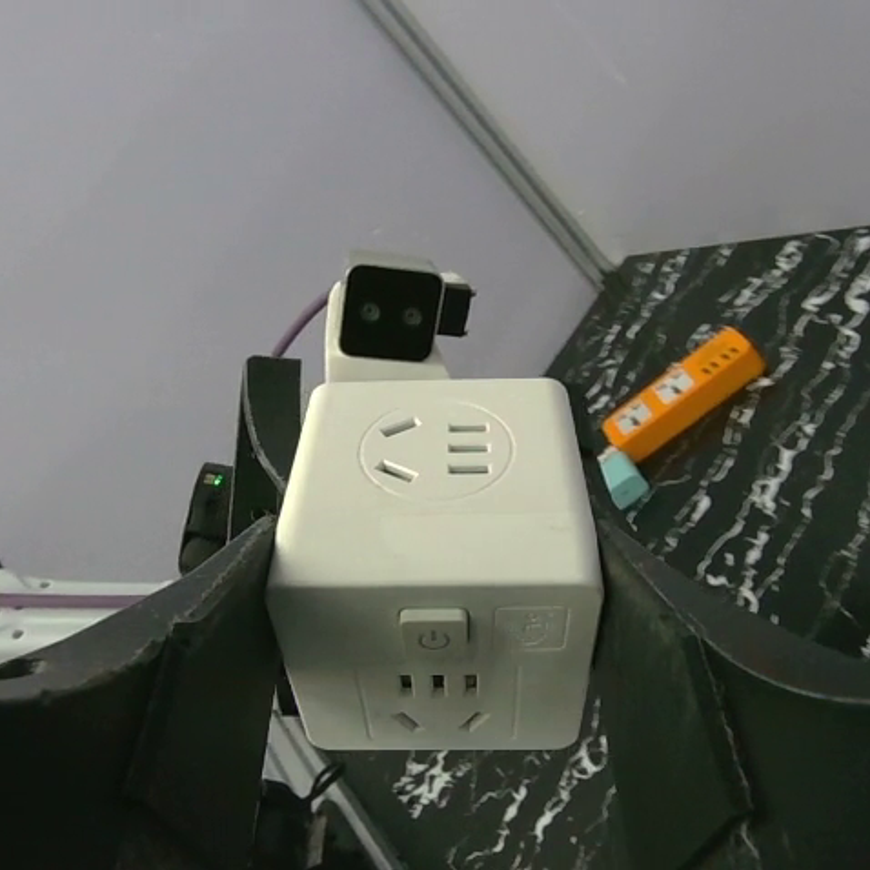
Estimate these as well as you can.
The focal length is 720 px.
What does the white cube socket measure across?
Edge to edge, the white cube socket spans 6 centimeters.
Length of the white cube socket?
The real-world length of the white cube socket comes to approximately 8 centimeters.
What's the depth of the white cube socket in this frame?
Looking through the camera, the white cube socket is about 13 centimeters away.
